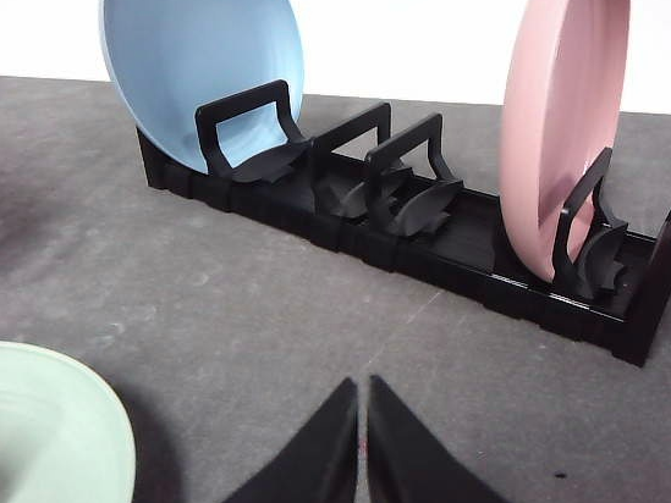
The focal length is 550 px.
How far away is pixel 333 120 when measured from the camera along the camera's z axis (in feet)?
2.092

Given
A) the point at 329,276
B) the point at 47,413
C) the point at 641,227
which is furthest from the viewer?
the point at 641,227

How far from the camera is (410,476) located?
7.9cm

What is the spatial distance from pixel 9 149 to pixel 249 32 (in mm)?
267

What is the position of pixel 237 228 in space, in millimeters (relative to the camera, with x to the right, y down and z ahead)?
(-75, -17, 427)

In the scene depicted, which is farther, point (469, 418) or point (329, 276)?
point (329, 276)

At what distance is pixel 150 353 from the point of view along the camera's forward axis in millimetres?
308

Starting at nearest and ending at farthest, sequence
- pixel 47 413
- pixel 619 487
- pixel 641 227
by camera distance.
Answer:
pixel 619 487
pixel 47 413
pixel 641 227

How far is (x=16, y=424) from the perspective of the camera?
0.259m

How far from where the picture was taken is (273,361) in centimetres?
30.2

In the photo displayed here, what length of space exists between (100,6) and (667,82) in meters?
0.609

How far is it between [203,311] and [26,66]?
2.063 ft

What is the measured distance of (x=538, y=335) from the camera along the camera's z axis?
0.319m

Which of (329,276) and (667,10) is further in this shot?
(667,10)

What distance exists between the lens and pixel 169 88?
445 millimetres

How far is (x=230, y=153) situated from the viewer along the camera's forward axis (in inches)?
18.74

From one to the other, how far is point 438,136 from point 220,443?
0.935 feet

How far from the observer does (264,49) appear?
51.1 cm

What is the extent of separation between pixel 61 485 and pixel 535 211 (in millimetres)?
241

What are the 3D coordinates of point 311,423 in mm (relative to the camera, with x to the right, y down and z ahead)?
(-4, 31, 98)

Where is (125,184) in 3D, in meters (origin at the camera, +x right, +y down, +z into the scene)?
(-0.182, -0.058, 0.490)

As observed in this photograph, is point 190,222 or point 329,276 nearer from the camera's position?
point 329,276

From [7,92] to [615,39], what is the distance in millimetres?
695
